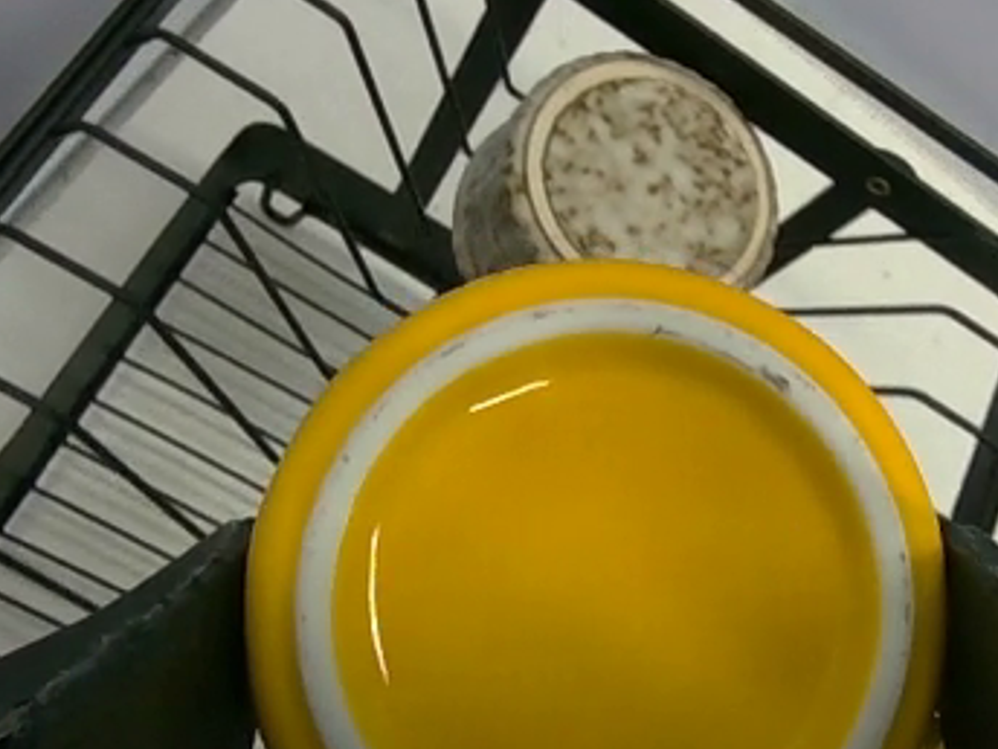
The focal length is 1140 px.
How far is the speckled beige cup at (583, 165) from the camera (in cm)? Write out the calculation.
Actual size: about 6.8 cm
Endpoints: (472, 162), (771, 172)
Size in pixels = sqrt((771 - 472)^2 + (172 - 162)^2) = 299 px
Depth = focal length * actual size / size in pixels = 1140 * 6.8 / 299 = 25.9 cm
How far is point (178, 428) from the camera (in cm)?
40.2
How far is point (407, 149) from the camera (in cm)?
47.7
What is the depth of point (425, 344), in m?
0.123
